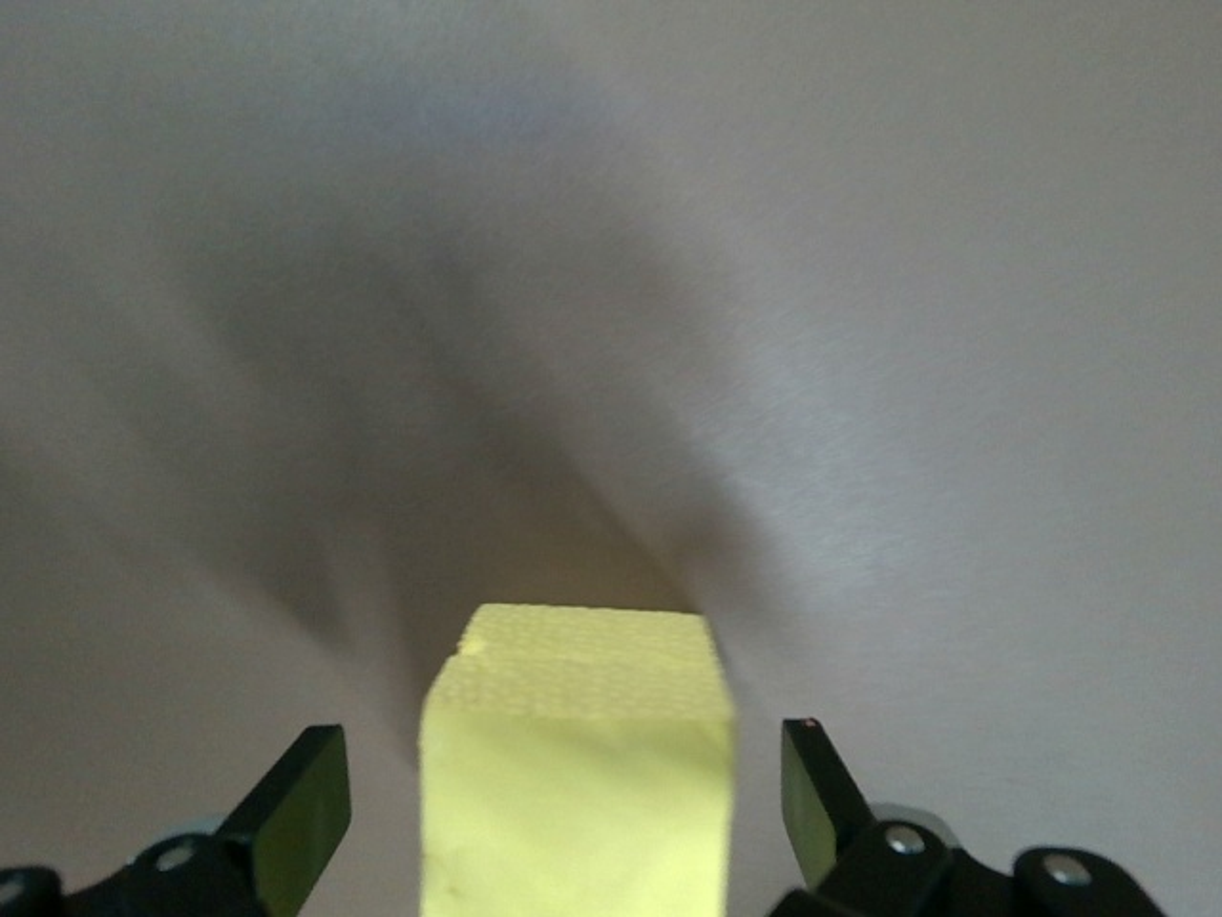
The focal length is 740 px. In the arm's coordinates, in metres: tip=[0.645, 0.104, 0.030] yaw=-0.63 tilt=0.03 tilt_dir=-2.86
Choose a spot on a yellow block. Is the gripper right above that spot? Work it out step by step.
Yellow block: pixel (579, 726)
Going straight down, the gripper lands at: (567, 730)
Gap right in the picture ≈ 0.004 m
Gap up in the picture ≈ 0.017 m
Picture right, in the arm's axes = (cos(yaw), sin(yaw)) = (cos(-0.63), sin(-0.63)) = (0.808, -0.589)
Picture up, in the arm's axes = (-sin(yaw), cos(yaw)) = (0.589, 0.808)
Move = gap right × picture right + gap up × picture up = 0.004 × (0.808, -0.589) + 0.017 × (0.589, 0.808) = (0.013, 0.011) m
Target = tip + move = (0.645, 0.104) + (0.013, 0.011) = (0.658, 0.115) m
Length of the move = √(0.013² + 0.011²) = 0.017 m
Lined up (within 0.02 m)? 0.017 < 0.02, so yes
